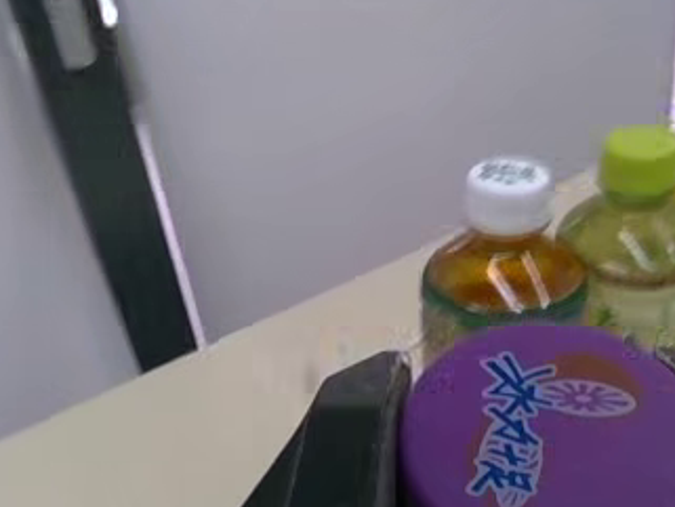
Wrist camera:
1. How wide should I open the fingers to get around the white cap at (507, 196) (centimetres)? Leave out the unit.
2.9
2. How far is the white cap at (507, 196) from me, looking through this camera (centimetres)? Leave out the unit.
28.4
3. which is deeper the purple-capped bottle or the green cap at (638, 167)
green cap
